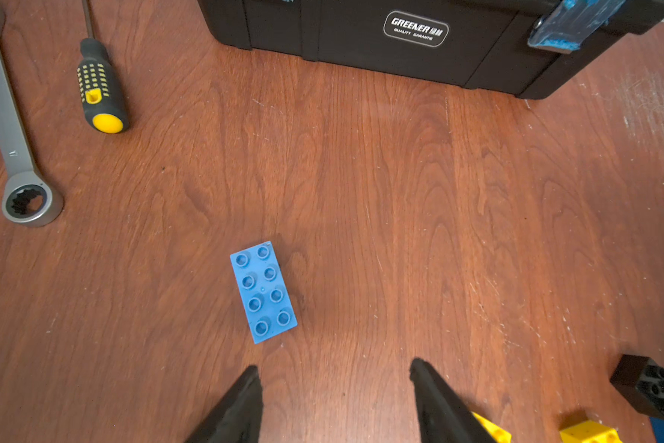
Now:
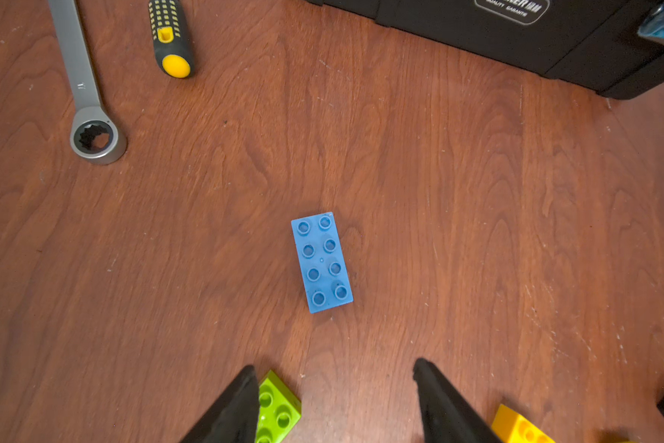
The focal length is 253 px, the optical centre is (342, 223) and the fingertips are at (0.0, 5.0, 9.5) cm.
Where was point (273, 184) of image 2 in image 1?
[214, 221]
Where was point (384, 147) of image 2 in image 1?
[322, 171]
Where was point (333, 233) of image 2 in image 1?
[272, 261]
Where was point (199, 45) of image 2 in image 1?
[133, 100]
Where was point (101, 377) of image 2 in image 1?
out of view
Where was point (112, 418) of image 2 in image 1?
out of view
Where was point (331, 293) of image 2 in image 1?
[273, 320]
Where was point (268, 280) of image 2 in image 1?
[214, 317]
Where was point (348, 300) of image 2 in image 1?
[292, 324]
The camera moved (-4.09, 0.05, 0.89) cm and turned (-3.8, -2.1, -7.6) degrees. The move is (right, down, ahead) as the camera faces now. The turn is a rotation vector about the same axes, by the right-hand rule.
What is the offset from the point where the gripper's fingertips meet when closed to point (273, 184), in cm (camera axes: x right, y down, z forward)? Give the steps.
In image 1: (214, 221)
Lens distortion: small
With the camera's turn undone = (214, 221) rotated by (3.8, 2.1, 7.6) degrees = (227, 188)
Disparity in x = 227 - 273 = -46 px
Pixels from centre = 227 - 342 = -115 px
Depth = (focal length * move right - pixels from centre * move ahead) / disparity = (253 * (-4.09) - (-115) * 0.89) / (-46) = (-1034.77 - (-102.35)) / (-46) = -932.42 / (-46) = 20.3 cm
Right of the camera = (x - centre x) * depth / focal length = (273 - 342) * 20.3 / 253 = -5.5 cm
Down from the camera = (y - centre y) * depth / focal length = (184 - 223) * 20.3 / 253 = -3.1 cm
From the fingertips = (right, down, depth) - fingertips = (-5.5, -3.1, 20.3) - (0.0, 5.0, 9.5) = (-5.5, -8.1, 10.8) cm
Would the fingertips close on that exact spot? no
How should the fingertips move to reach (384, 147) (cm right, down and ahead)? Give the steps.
In image 1: (322, 171)
Lens distortion: small
With the camera's turn undone = (322, 171) rotated by (3.8, 2.1, 7.6) degrees = (339, 152)
Disparity in x = 339 - 384 = -45 px
Pixels from centre = 339 - 342 = -3 px
Depth = (focal length * move right - pixels from centre * move ahead) / disparity = (253 * (-4.09) - (-3) * 0.89) / (-45) = (-1034.77 - (-2.67)) / (-45) = -1032.1 / (-45) = 22.9 cm
Right of the camera: about 3.9 cm
Down from the camera: about -6.5 cm
From the fingertips = (right, down, depth) - fingertips = (3.9, -6.5, 22.9) - (0.0, 5.0, 9.5) = (3.9, -11.5, 13.4) cm
Would the fingertips close on that exact spot? no
